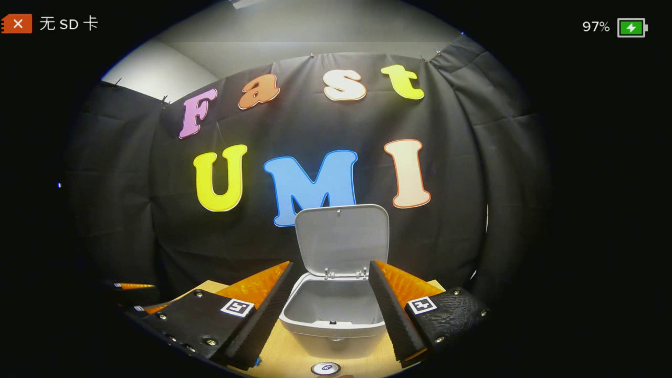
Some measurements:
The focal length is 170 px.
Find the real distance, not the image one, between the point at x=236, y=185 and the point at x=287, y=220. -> 25.6 cm
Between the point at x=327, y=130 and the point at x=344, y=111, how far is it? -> 11.8 cm
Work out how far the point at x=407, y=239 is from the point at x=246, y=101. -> 94.8 cm
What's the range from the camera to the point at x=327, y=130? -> 58.4 cm
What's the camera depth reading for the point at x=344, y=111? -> 58.1 cm
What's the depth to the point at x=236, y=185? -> 57.4 cm
